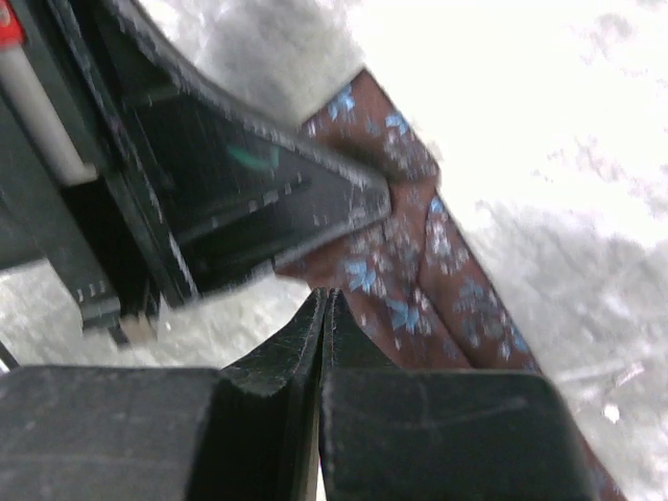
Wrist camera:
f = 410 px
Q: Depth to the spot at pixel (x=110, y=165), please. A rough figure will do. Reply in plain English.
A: Maybe 0.10 meters.
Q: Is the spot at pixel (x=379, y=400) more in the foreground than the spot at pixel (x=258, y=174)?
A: yes
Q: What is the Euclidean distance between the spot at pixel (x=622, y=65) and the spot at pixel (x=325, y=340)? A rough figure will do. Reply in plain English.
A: It's about 0.14 meters.
